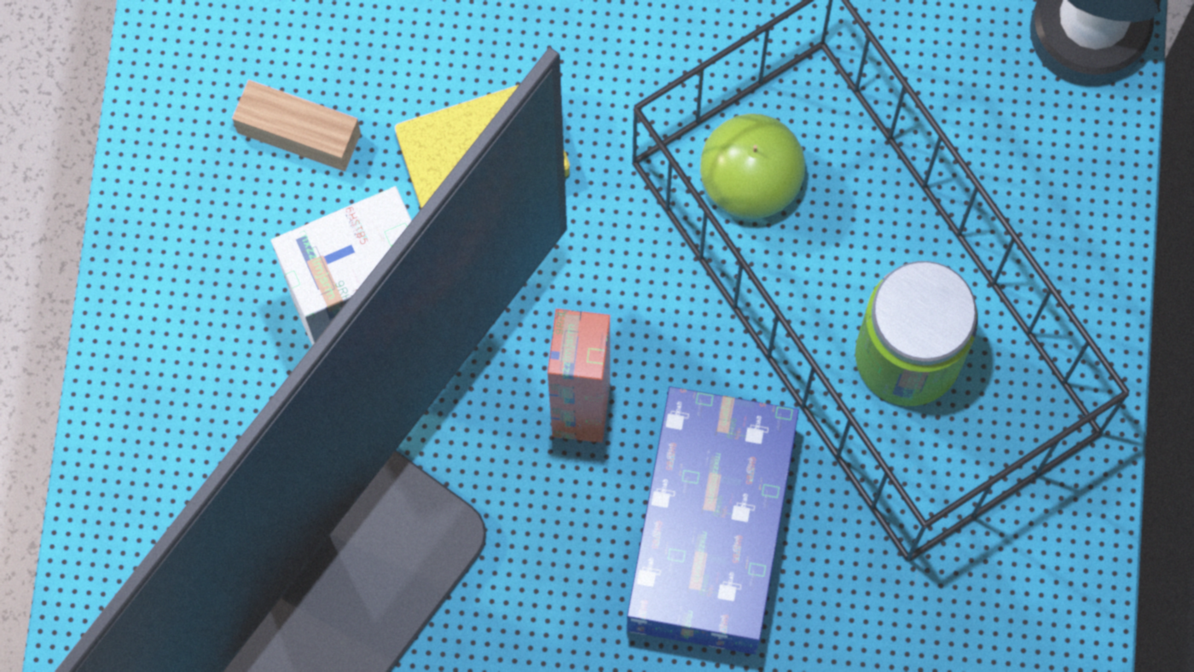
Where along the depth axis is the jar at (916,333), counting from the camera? I'd estimate 2.19 m.
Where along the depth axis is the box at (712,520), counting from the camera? I'd estimate 2.23 m.
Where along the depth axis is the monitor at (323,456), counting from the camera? I'd estimate 2.02 m.
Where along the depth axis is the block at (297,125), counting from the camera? I'd estimate 2.33 m.
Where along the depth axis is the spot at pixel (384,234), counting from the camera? I'd estimate 2.17 m.
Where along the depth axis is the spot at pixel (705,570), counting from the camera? I'd estimate 2.22 m.
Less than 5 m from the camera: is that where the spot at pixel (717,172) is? Yes.
